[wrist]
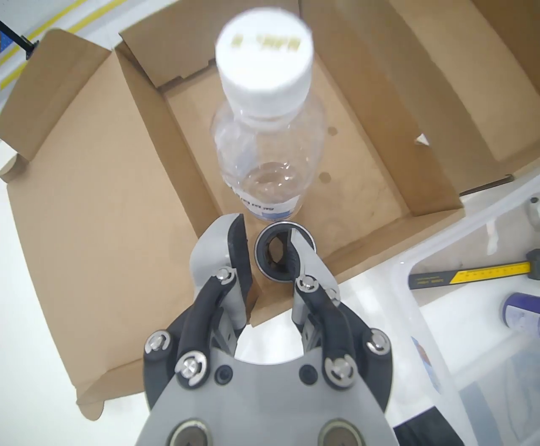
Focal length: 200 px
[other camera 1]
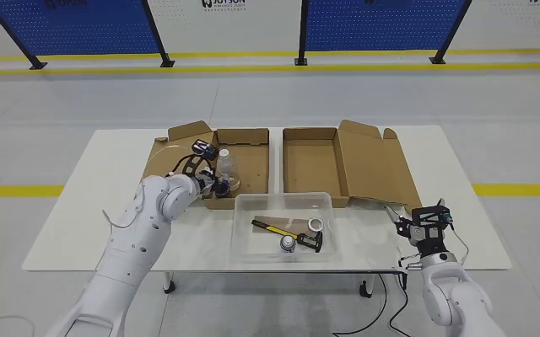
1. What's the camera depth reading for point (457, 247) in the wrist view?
about 22.0cm
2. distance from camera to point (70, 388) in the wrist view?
about 24.4cm
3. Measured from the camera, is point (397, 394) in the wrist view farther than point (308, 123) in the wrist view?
yes
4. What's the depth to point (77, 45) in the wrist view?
about 18.1cm
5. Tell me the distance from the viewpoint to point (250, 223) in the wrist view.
about 23.7cm
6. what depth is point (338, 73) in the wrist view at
about 22.7cm
